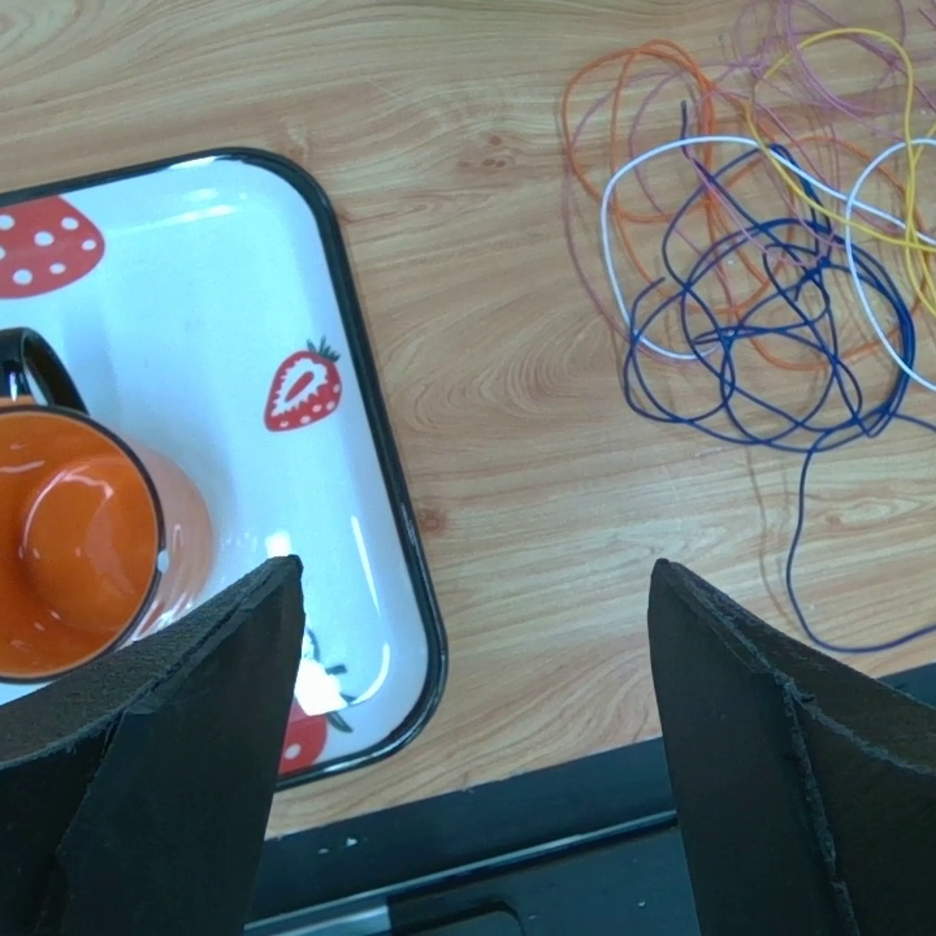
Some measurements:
From which side should air be blown at the orange mug at (48, 531) to move it away from the photo's middle, left or right? -> right
If this photo were flipped horizontally, would the orange mug at (48, 531) appear on the left or right side of the gripper? -> right
